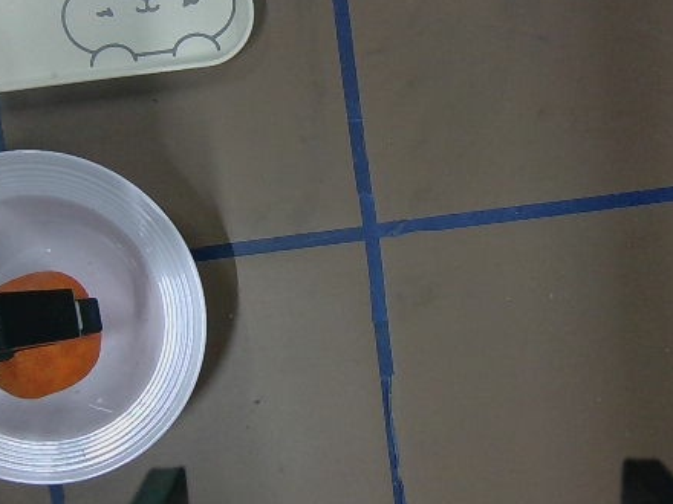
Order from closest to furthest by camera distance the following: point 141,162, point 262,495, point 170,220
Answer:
point 170,220 < point 141,162 < point 262,495

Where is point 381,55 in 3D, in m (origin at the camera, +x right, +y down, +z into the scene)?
(0.030, -0.131, 0.467)

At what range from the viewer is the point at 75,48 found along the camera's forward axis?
471 mm

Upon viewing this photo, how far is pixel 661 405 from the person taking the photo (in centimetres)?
49.6

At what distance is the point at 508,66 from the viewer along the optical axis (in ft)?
1.528

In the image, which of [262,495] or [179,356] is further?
[262,495]

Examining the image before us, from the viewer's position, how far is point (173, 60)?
0.470 m

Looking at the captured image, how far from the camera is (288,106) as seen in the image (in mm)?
474

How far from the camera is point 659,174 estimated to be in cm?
47.3

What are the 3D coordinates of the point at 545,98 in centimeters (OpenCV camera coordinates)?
(13.9, -10.2, 46.8)

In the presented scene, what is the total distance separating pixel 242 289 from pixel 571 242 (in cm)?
22.7

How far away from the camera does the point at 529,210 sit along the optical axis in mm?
479

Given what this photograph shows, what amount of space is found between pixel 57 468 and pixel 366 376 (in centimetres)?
21.5

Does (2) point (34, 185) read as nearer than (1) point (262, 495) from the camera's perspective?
Yes

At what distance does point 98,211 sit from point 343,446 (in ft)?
0.760

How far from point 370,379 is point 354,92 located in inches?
7.79

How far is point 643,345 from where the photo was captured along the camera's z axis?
490mm

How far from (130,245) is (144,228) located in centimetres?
1.8

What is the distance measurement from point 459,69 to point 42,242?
0.302m

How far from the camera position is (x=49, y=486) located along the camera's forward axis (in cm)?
51.8

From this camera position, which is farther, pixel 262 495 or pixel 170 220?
pixel 262 495

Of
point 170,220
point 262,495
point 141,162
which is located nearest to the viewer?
point 170,220

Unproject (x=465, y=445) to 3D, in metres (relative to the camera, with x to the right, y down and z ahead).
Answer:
(0.091, 0.136, 0.504)
